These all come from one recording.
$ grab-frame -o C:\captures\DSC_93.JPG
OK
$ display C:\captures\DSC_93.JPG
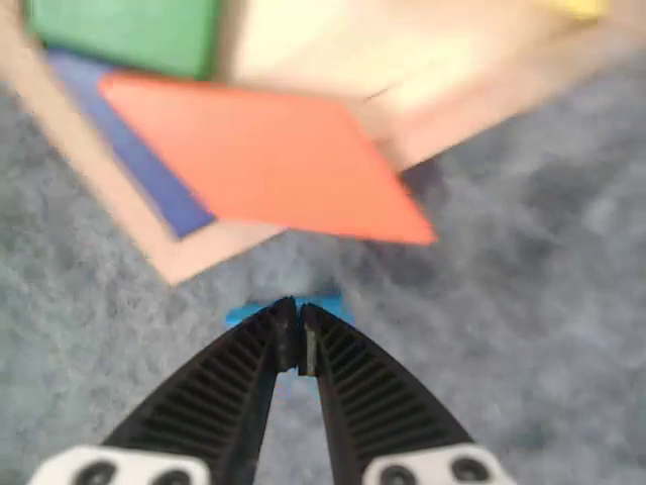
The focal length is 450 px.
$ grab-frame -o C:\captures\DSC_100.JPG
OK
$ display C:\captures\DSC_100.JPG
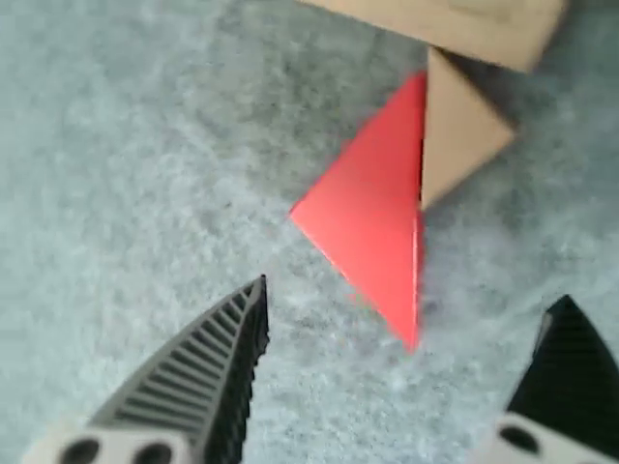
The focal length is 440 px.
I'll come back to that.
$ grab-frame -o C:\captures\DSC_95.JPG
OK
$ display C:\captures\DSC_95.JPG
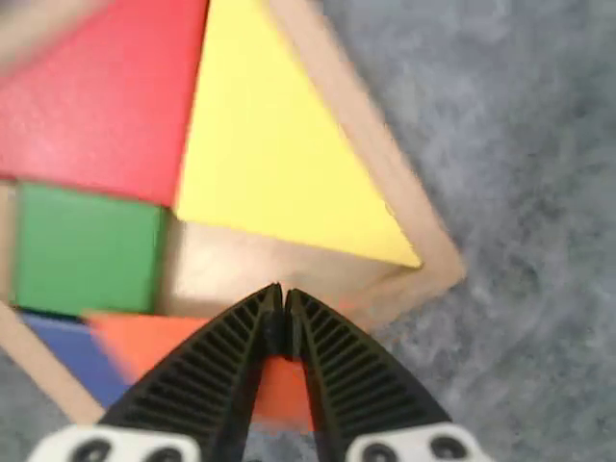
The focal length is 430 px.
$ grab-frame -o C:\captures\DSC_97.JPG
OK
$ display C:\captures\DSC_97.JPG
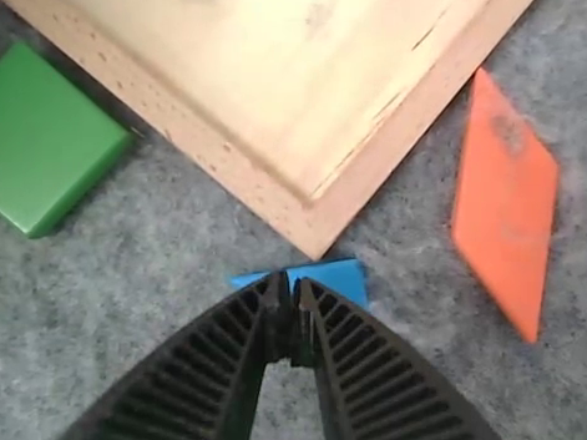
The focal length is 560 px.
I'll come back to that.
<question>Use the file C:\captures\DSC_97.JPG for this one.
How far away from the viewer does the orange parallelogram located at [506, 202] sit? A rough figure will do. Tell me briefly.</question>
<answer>Close to 6 inches.</answer>
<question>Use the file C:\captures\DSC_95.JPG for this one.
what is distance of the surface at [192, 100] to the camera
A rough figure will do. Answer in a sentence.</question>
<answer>It's 4 inches away.</answer>
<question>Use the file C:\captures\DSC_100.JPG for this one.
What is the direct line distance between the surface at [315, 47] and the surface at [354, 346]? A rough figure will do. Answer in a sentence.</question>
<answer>My estimate is 5 inches.</answer>
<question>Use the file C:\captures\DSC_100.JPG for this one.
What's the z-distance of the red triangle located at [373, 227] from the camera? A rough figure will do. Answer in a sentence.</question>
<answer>The red triangle located at [373, 227] sits about 6 inches away.</answer>
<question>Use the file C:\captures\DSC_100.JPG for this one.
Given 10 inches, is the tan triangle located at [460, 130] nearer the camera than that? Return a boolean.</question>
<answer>true</answer>
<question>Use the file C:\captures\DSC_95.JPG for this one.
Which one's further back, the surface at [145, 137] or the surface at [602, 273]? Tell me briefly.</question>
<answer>The surface at [602, 273], by depth.</answer>
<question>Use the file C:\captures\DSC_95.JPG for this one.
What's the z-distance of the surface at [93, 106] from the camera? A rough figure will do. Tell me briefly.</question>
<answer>Close to 4 inches.</answer>
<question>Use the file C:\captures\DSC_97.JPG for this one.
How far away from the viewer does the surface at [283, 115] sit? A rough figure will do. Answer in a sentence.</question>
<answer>It's roughly 6 inches from the lens.</answer>
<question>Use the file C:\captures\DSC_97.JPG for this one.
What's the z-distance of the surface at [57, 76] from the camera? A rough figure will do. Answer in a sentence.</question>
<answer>That's 6 inches.</answer>
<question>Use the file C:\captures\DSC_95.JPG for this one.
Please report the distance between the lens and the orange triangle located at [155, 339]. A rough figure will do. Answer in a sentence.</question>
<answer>That's 5 inches.</answer>
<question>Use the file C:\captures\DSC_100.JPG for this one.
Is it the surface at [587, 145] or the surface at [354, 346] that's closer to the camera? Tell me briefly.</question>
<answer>Looks like the surface at [587, 145].</answer>
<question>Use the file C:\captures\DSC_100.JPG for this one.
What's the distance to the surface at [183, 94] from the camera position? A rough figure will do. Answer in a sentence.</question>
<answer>Its depth is about 7 inches.</answer>
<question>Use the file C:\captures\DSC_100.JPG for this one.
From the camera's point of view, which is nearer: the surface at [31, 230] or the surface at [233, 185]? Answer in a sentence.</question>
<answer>The surface at [233, 185] is closer.</answer>
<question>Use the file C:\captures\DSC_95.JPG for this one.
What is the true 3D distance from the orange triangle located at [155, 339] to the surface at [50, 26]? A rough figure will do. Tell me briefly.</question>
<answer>roughly 3 inches</answer>
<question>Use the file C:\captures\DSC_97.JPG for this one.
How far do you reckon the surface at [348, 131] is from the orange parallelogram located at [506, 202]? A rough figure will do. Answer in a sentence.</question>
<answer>I'd say 2 inches.</answer>
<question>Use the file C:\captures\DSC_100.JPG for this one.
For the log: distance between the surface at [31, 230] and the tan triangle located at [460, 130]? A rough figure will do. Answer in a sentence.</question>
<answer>I'd say 10 inches.</answer>
